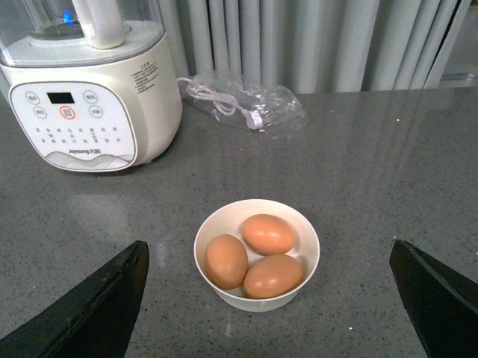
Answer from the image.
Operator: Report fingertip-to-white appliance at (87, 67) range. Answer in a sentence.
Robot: The distance from the fingertips to the white appliance at (87, 67) is 33.6 cm.
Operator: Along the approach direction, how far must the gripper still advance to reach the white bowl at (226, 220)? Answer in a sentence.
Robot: Along the gripper's pointing direction, the white bowl at (226, 220) lies ahead of the fingertips by 18.0 cm.
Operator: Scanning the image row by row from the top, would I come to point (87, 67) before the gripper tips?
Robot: Yes.
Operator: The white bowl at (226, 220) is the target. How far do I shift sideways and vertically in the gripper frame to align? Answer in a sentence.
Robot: In the gripper frame, pointing the fingers straight at the white bowl at (226, 220) calls for a shift of 2.3 cm left and 12.5 cm down.
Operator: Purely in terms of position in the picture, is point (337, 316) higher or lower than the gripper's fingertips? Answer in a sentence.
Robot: In the picture, point (337, 316) appears lower than the gripper's fingertips.
